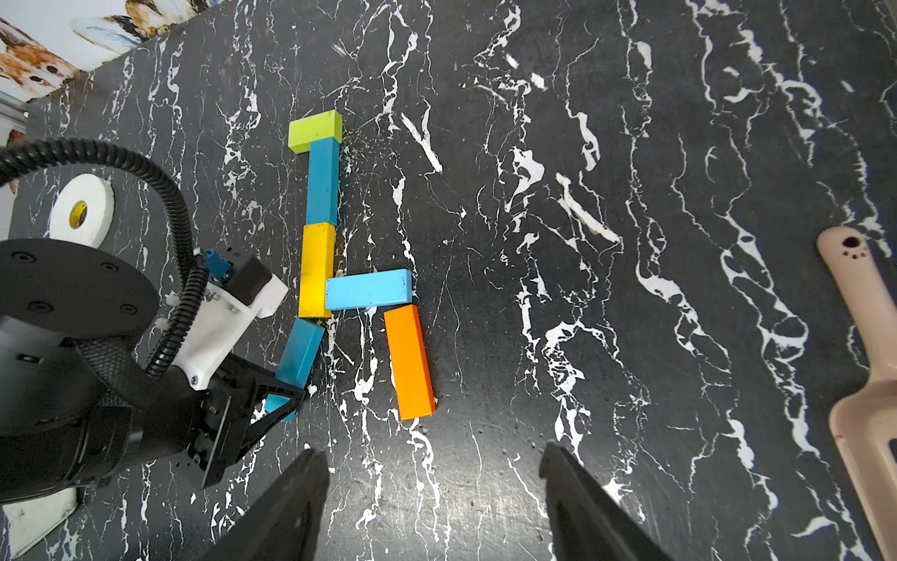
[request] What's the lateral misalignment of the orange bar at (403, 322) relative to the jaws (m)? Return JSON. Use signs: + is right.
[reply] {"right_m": -0.032}
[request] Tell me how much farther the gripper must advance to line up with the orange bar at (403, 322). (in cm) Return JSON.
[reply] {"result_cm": 17.4}
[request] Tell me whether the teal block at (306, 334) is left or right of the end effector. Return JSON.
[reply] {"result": "left"}
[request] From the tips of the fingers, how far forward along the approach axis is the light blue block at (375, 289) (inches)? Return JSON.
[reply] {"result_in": 7.8}
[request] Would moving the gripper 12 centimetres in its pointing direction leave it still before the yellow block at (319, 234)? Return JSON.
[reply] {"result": true}
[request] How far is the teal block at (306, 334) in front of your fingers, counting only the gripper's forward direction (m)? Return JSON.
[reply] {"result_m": 0.191}
